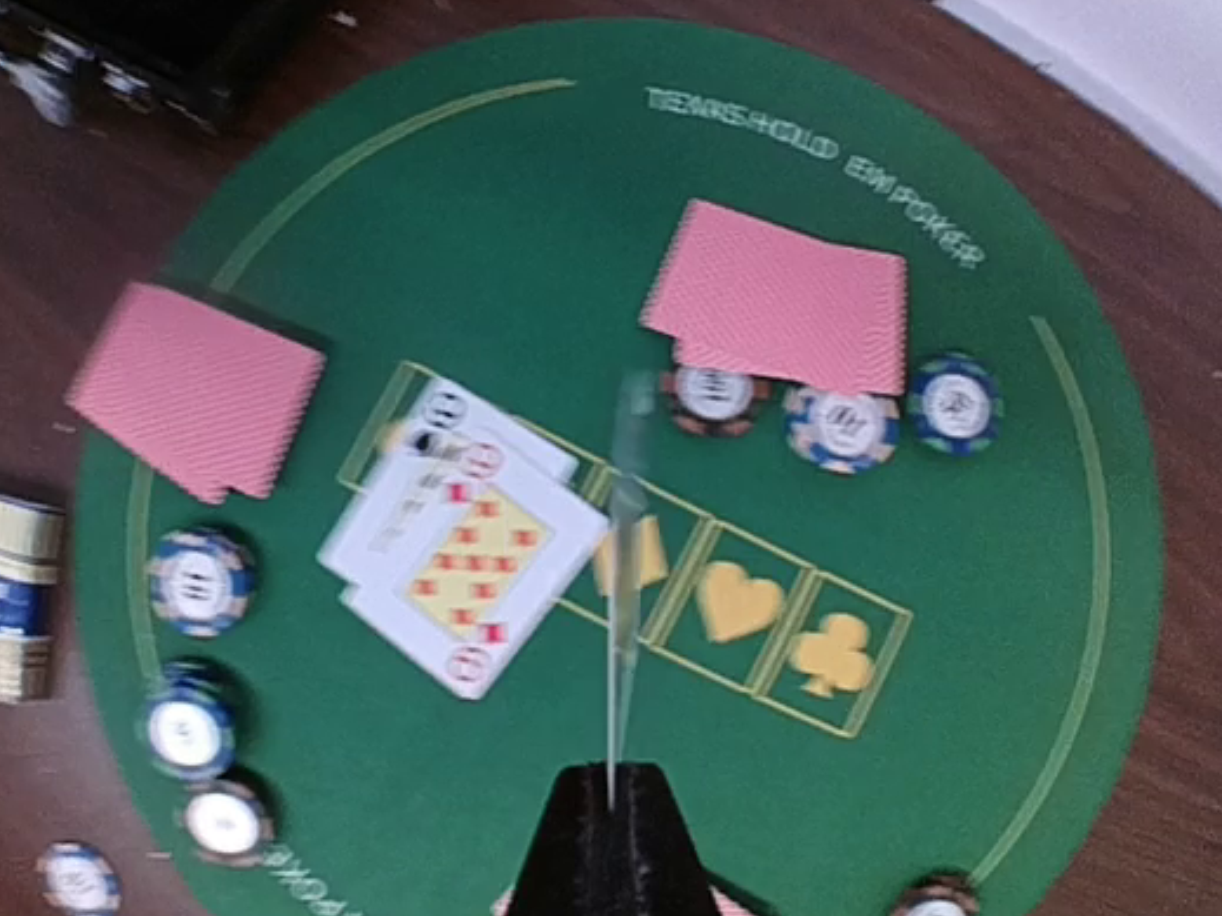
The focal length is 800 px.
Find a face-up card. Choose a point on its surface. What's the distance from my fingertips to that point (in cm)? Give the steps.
Where the fingertips would meet: pixel (608, 803), depth ≈ 9.2 cm
Face-up card: pixel (497, 552), depth ≈ 29.9 cm
Forward = object depth - fingertip depth = 29.9 - 9.2 = 20.7 cm
Right of the fingertips ≈ -3.9 cm
Down from the fingertips ≈ 1.3 cm
Distance = √(forward² + right² + down²) = √(20.7² + (-3.9)² + 1.3²) = 21.1 cm
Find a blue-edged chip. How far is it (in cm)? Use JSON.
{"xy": [952, 392], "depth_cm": 30.3}
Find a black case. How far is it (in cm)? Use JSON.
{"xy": [184, 34], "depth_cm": 32.3}
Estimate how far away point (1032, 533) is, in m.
0.300
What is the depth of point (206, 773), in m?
0.260
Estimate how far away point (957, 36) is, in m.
0.359
